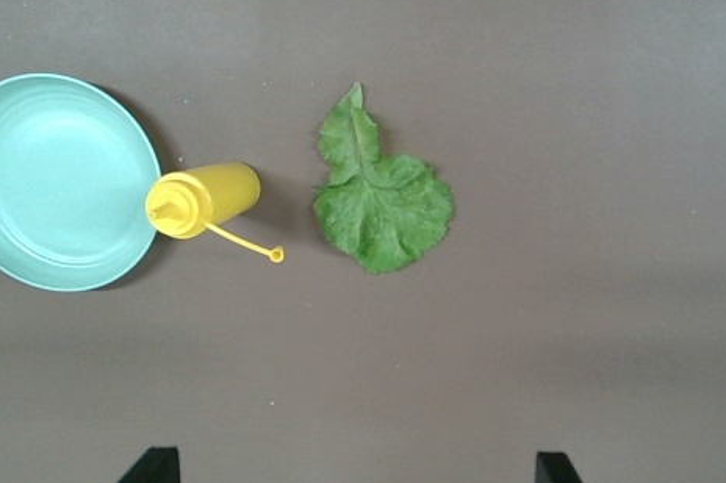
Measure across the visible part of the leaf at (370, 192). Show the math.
Real size: about 14.4 cm
Opposite edges: (320, 135), (423, 253)
Size in pixels = sqrt((423 - 320)^2 + (253 - 135)^2) = 157 px
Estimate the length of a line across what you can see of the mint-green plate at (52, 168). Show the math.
Real size: about 19.7 cm
Opposite edges: (43, 287), (60, 75)
Size in pixels = sqrt((60 - 43)^2 + (287 - 75)^2) = 213 px
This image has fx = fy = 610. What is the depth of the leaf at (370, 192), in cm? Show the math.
Distance from the camera = focal length * real size / size in pixels = 610 * 14.4 / 157 = 55.9 cm
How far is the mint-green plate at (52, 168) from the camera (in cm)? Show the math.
Distance from the camera = focal length * real size / size in pixels = 610 * 19.7 / 213 = 56.4 cm
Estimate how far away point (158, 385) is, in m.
0.61
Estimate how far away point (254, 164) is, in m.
0.56
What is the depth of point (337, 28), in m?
0.53
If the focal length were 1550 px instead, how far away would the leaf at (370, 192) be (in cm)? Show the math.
Distance from the camera = focal length * real size / size in pixels = 1550 * 14.4 / 157 = 142.2 cm
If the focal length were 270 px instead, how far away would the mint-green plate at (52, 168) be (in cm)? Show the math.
Distance from the camera = focal length * real size / size in pixels = 270 * 19.7 / 213 = 25.0 cm
